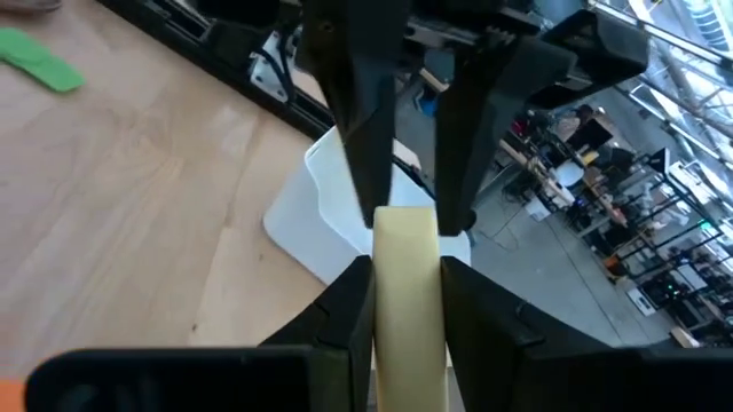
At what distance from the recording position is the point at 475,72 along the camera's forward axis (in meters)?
0.152

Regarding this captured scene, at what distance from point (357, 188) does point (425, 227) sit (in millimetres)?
38

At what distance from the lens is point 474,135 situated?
0.140m

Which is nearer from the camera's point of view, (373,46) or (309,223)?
(373,46)

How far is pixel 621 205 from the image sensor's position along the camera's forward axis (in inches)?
178.76

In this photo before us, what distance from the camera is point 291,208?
0.306 m

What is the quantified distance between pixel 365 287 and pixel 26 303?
20.3cm

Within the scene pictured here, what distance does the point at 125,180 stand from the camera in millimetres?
266

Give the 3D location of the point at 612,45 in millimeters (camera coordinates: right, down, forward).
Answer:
(96, -63, 144)

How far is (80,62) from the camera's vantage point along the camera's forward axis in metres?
0.305

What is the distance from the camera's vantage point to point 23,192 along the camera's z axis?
0.706 ft

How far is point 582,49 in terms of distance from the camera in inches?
5.75

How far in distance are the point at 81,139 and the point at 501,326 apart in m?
0.310

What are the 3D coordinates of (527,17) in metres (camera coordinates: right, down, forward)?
(0.062, -0.074, 0.143)

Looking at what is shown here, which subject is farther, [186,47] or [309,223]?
[186,47]

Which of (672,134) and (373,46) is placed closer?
(373,46)

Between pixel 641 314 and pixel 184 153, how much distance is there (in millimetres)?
5812
